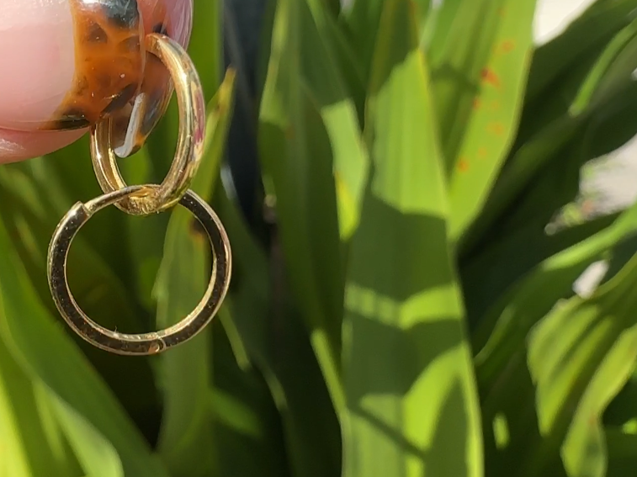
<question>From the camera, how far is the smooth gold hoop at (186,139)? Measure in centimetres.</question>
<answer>9 centimeters</answer>
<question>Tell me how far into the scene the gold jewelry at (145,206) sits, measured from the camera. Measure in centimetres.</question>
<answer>10 centimeters</answer>
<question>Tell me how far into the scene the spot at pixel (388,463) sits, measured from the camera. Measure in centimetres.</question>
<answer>13 centimeters</answer>
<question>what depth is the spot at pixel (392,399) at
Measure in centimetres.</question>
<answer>13 centimeters</answer>
